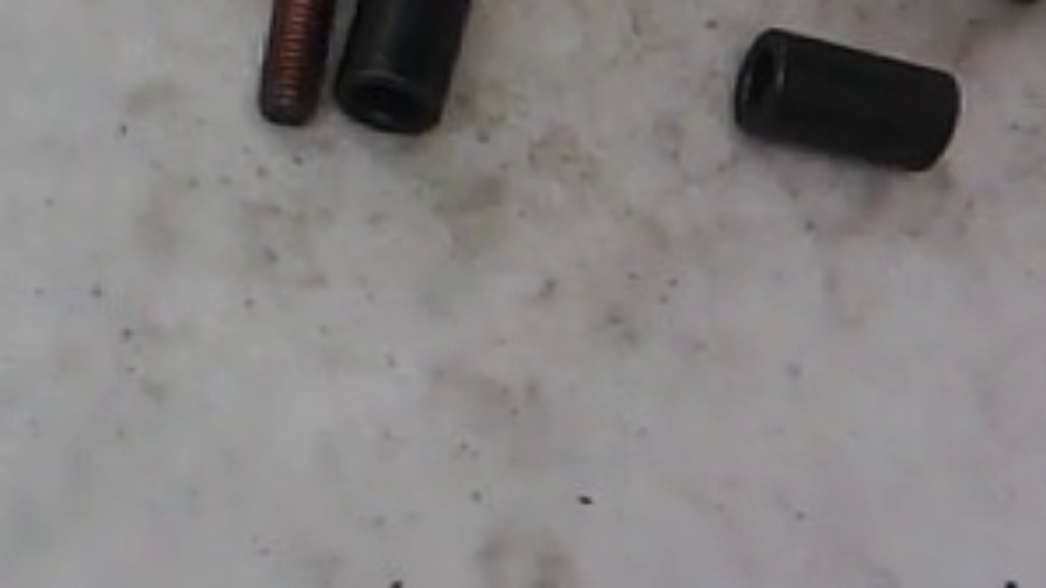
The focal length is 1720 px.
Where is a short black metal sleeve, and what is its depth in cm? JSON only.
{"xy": [400, 64], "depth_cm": 26.6}
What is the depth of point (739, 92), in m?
0.294
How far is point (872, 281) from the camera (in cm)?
29.7
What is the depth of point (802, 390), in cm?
28.5
